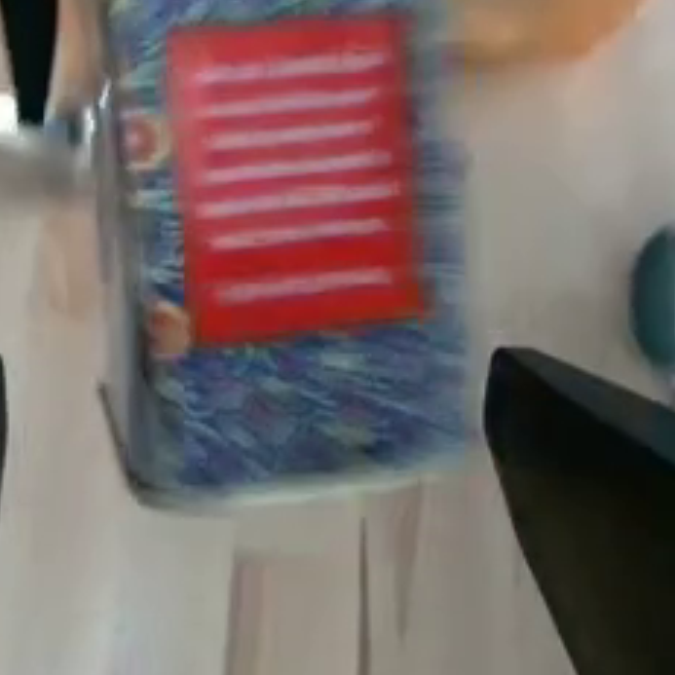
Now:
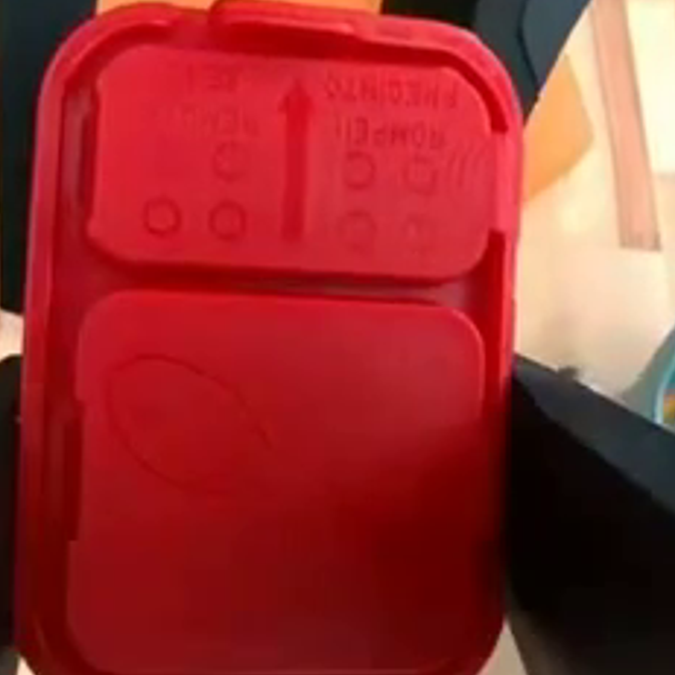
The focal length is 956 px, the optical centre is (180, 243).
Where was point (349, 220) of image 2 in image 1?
moved
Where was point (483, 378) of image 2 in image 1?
moved
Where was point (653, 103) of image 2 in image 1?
out of view
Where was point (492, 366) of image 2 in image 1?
moved
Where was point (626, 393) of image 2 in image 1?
out of view
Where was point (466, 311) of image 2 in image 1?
moved
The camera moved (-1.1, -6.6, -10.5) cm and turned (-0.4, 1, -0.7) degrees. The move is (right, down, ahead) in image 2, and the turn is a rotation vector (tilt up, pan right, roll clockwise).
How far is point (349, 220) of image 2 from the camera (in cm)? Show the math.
Same point in image 1: it moved, so can't triangulate
Depth by eye: about 8.8 cm
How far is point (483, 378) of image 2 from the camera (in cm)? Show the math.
Same point in image 1: it moved, so can't triangulate
Depth by eye: about 8.8 cm
